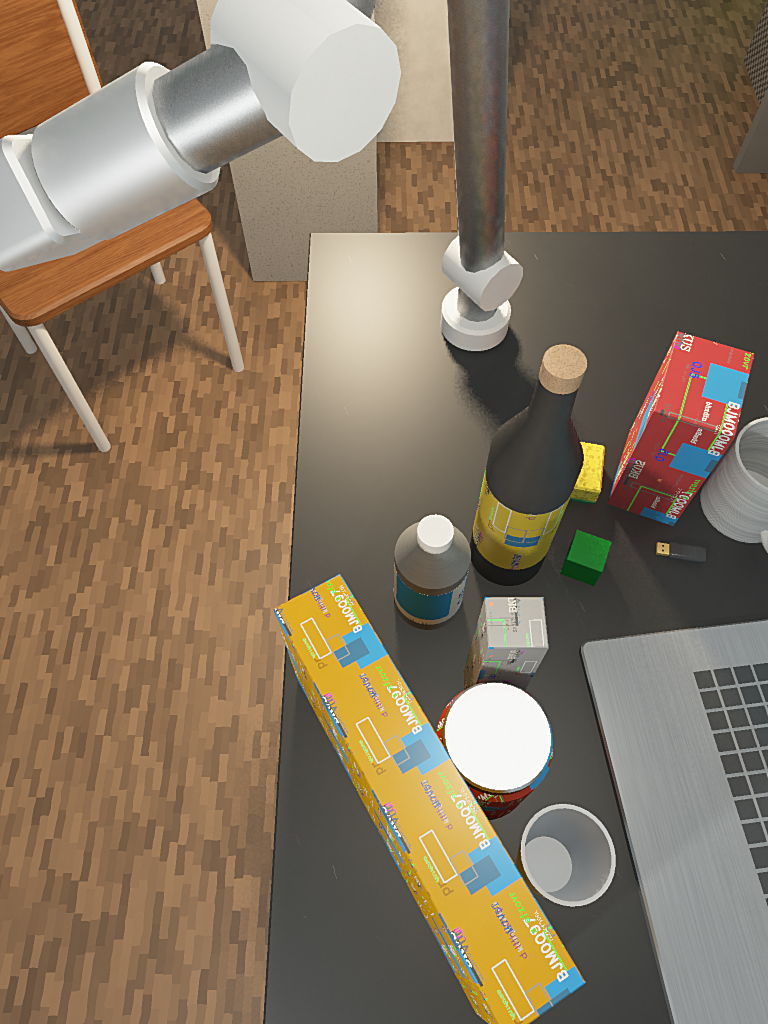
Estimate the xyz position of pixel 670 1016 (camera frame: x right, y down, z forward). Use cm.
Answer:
(22.2, 39.0, 60.9)

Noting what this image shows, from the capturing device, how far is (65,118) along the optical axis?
38.4cm

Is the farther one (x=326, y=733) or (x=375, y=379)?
(x=375, y=379)

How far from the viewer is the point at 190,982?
4.411ft

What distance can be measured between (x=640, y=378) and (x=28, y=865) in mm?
1342

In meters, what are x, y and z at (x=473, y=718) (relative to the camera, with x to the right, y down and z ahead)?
(0.067, 0.155, 0.592)

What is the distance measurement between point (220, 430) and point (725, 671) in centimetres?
140.0

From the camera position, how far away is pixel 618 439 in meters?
0.868

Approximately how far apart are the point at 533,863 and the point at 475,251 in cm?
58.2

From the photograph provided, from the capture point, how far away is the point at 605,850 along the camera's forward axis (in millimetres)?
591

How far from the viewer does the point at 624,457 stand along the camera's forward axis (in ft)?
2.677

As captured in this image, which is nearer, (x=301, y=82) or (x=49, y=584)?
(x=301, y=82)

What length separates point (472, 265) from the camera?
0.828 m

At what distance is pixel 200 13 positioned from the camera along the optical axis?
1.502 metres

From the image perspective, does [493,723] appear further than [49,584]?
No

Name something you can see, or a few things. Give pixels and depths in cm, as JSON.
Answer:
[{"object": "jar", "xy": [497, 744], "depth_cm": 58.3}]

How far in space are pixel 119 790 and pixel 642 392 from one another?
1197 mm

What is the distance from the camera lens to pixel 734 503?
2.527ft
